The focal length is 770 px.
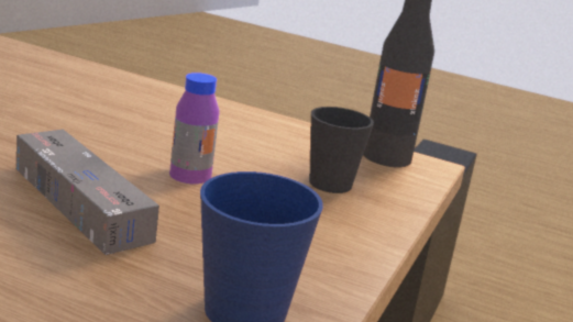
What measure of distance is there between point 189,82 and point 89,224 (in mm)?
179

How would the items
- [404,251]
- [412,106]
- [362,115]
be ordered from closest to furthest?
[404,251] → [362,115] → [412,106]

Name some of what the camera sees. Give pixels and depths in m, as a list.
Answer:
- cup [337,147]: 0.783 m
- bottle [404,75]: 0.859 m

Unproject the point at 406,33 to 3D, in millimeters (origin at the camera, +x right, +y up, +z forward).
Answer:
(133, 142, 850)

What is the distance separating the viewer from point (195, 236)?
0.684 metres

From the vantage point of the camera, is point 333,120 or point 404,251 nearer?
point 404,251

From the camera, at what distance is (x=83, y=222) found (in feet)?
2.159

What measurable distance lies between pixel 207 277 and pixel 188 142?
23.4cm

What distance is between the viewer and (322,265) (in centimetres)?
66.9

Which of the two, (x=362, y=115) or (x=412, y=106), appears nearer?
(x=362, y=115)

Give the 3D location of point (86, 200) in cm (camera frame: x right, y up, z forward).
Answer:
(-16.5, -3.2, 64.8)

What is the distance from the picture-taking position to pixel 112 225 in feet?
2.060

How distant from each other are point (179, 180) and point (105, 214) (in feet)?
0.538

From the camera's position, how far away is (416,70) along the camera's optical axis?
85.8 cm

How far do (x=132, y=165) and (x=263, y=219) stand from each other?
0.251 m

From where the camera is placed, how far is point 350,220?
757 mm

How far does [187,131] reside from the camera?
0.762m

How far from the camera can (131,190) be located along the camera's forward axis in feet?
2.190
